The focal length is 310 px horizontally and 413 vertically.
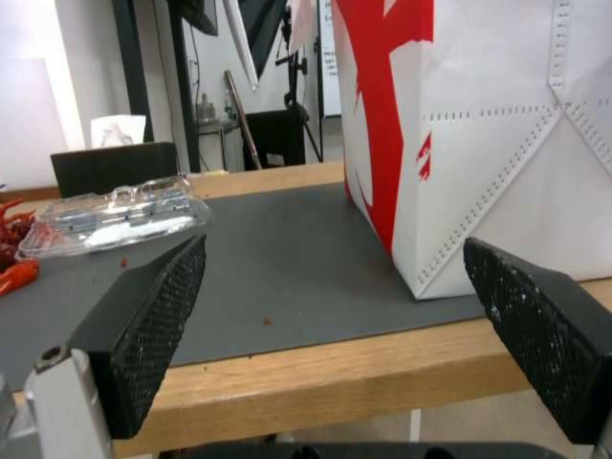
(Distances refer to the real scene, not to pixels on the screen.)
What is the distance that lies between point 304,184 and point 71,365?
0.52 m

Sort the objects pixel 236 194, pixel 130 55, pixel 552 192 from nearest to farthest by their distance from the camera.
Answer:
pixel 552 192 → pixel 236 194 → pixel 130 55

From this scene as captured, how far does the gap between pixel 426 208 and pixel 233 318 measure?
13.9 cm

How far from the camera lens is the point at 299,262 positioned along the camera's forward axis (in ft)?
0.92

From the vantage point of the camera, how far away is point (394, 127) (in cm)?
20.7

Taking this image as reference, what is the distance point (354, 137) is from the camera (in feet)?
1.01

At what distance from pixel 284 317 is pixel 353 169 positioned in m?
0.17

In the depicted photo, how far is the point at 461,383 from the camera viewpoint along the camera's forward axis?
0.499 feet

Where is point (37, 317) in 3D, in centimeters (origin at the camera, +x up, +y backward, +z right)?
(-5.5, -25.1, -22.3)

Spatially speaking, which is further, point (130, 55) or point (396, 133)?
point (130, 55)

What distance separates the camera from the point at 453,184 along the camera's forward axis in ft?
0.61

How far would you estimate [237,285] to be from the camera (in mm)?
259

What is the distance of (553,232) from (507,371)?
91 millimetres

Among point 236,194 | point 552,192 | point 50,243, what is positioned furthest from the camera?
point 236,194

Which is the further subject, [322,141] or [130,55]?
[322,141]

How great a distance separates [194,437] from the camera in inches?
6.13

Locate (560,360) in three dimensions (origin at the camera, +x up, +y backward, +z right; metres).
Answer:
(-0.025, -0.076, 0.063)

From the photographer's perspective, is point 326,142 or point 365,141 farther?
point 326,142

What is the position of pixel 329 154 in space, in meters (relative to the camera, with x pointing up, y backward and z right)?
(0.486, -2.733, 0.186)

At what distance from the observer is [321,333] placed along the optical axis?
18.7 cm

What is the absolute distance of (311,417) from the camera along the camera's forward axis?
0.505 ft

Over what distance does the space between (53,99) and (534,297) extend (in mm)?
930

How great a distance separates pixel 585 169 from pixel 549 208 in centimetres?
2.7
